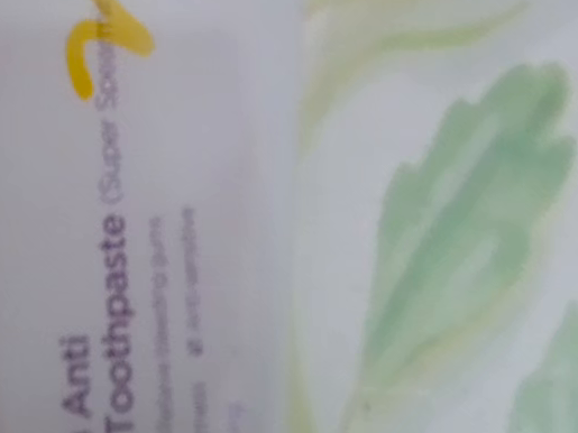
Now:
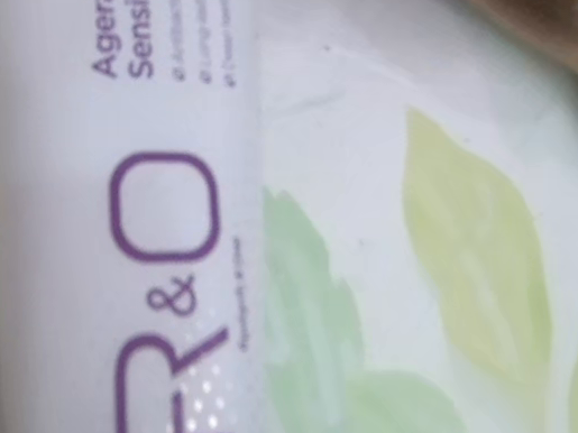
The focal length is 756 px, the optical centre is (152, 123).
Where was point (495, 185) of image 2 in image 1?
out of view
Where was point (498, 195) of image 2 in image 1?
out of view
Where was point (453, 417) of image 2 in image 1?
out of view
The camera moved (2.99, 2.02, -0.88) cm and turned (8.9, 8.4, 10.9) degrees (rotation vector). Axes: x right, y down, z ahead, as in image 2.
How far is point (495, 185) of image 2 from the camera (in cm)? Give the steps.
Same point in image 1: out of view, so can't triangulate
Depth by eye ≈ 11.9 cm
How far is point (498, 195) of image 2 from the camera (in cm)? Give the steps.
Same point in image 1: out of view, so can't triangulate
Depth by eye ≈ 11.9 cm
